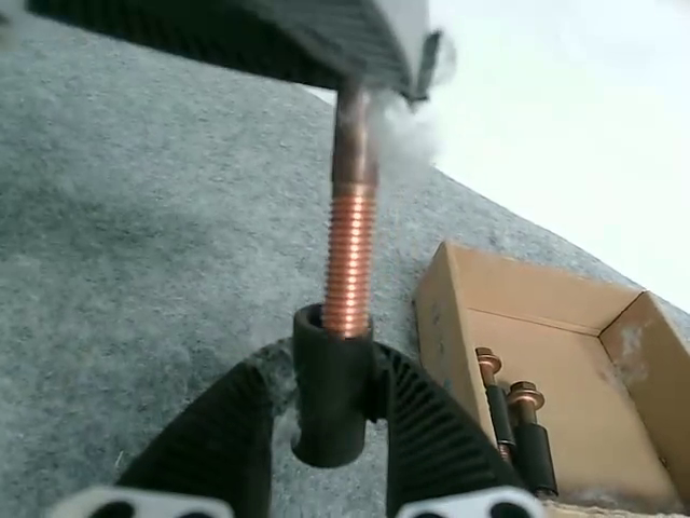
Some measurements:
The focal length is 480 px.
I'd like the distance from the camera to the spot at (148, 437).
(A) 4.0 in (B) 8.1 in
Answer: B
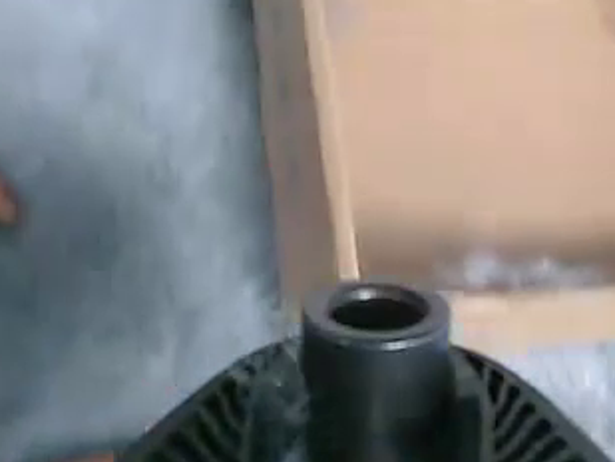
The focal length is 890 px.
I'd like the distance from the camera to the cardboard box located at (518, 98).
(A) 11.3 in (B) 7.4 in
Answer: A
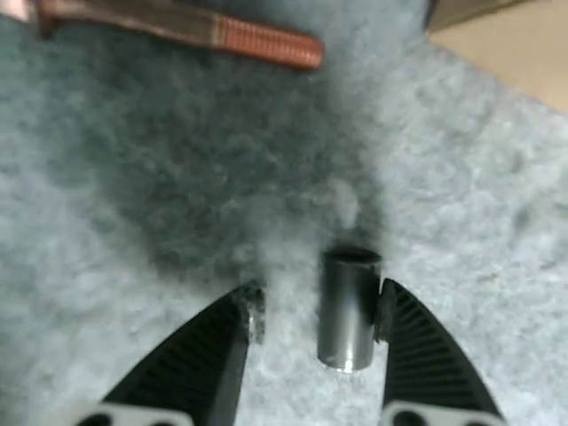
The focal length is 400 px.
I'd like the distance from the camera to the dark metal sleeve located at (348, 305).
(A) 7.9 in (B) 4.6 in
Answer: B
